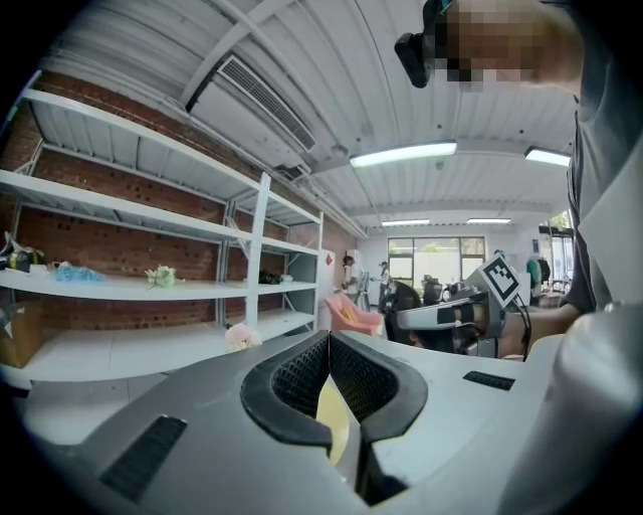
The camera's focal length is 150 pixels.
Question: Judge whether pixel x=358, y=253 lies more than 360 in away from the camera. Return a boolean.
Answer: False

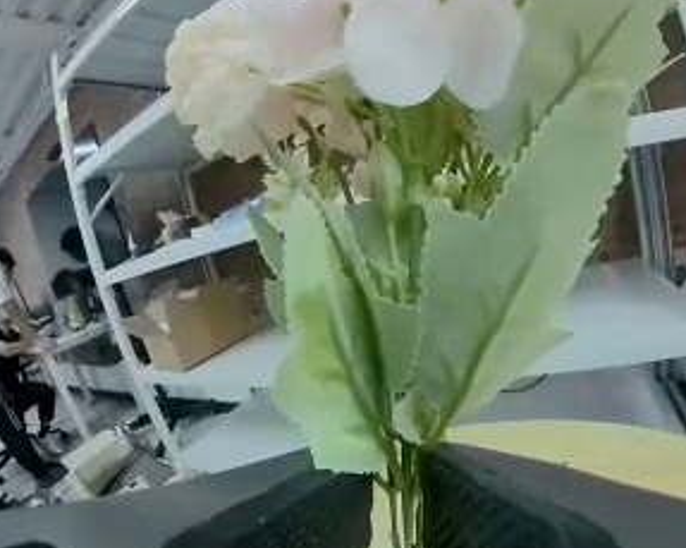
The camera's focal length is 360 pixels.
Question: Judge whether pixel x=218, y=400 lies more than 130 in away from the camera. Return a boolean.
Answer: False

